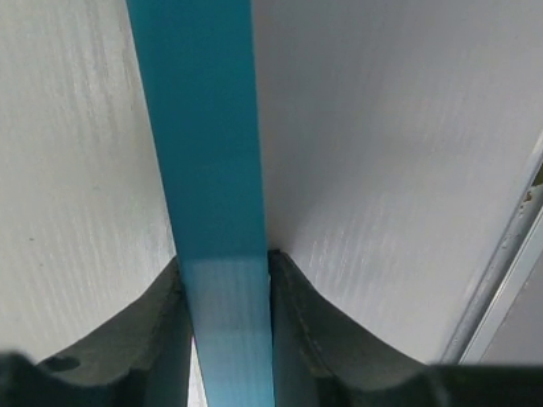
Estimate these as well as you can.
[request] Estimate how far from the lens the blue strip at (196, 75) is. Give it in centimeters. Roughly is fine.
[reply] 9 centimeters.
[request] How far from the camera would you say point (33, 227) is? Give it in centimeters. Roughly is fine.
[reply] 14 centimeters.
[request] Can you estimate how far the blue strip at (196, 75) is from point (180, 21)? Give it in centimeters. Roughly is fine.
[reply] 1 centimeter.
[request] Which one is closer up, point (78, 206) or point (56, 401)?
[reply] Point (56, 401).
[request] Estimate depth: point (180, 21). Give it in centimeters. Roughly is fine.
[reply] 9 centimeters.
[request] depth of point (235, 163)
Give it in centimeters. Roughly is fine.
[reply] 10 centimeters.
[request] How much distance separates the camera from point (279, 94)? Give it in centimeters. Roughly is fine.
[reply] 13 centimeters.
